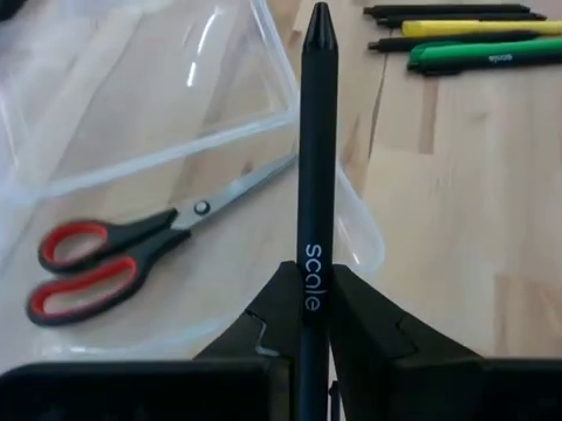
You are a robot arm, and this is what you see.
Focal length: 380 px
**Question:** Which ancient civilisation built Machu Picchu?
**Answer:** Machu Picchu was built by the Inca.

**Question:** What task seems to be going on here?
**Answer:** The gripper seems to be picking up and moving a pen, perhaps to sort or tidy the items on the table.

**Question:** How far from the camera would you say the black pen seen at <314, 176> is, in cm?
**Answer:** 9.8

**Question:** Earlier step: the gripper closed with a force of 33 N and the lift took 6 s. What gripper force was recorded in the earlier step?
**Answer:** 33 N

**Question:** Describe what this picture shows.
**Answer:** A black gripper holds a black pen over a wooden surface with scissors, clear plastic containers and several more pens on it.

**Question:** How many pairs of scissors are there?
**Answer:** One pair

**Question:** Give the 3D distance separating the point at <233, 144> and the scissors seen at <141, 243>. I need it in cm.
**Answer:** 9.9

